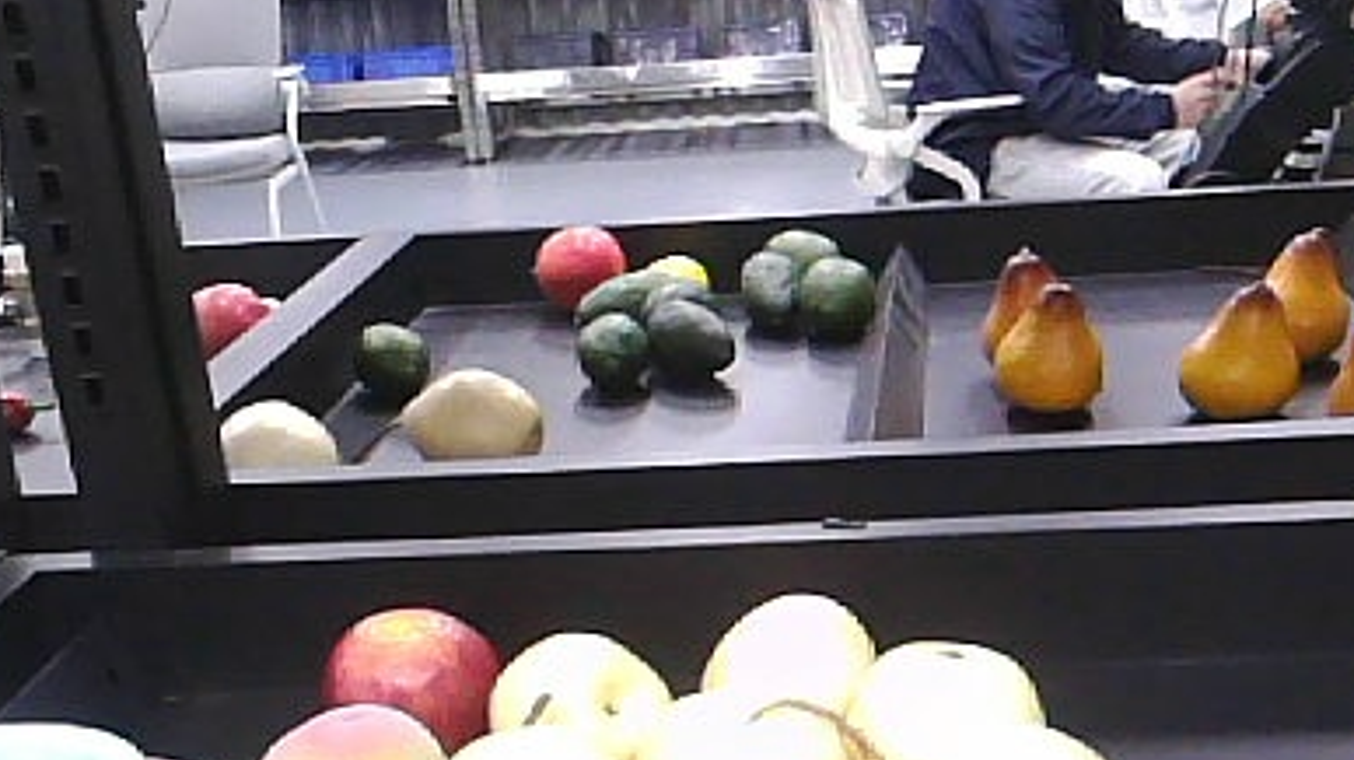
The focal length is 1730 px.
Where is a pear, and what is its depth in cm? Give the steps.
Pixel: (1236, 369)
Edges: (1207, 322), (1286, 401)
Apparent size = √((1286 − 1207)² + (401 − 322)²) = 112 px
Physical size ≈ 7.3 cm
Depth = focal length × physical size / apparent size = 1730 × 7.3 / 112 = 112.8 cm
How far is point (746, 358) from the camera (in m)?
1.39
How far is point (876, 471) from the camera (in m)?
0.91
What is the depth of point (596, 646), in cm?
71.1
